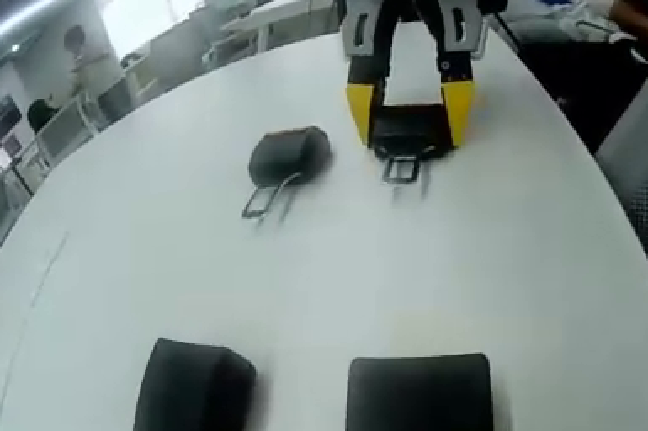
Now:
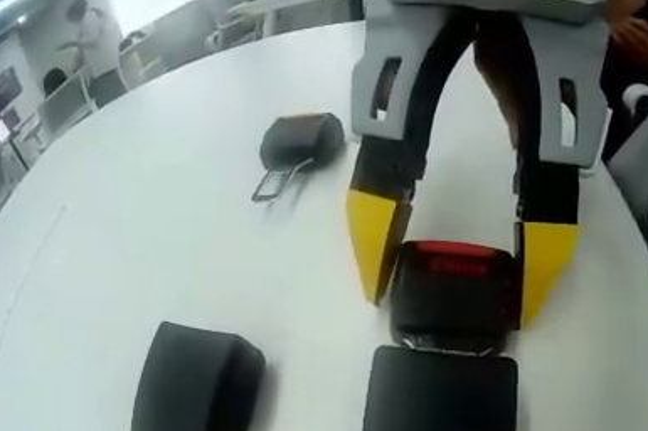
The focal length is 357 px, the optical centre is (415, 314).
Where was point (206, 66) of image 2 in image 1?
[199, 85]
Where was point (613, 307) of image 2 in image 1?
[601, 299]
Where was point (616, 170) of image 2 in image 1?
[603, 161]
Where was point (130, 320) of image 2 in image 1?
[132, 338]
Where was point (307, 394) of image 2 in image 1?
[296, 401]
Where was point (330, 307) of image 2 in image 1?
[317, 315]
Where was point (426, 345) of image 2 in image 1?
moved
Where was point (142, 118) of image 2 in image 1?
[138, 142]
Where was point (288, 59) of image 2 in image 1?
[277, 75]
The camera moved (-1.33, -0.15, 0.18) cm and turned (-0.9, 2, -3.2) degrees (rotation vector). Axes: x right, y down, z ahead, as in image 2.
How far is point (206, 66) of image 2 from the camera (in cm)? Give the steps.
Same point in image 1: (199, 85)
Lens distortion: too large to triangulate
Depth by eye ~ 41.5 cm
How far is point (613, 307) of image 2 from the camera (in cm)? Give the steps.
Same point in image 1: (601, 299)
Lens distortion: too large to triangulate
Depth by eye ~ 16.0 cm
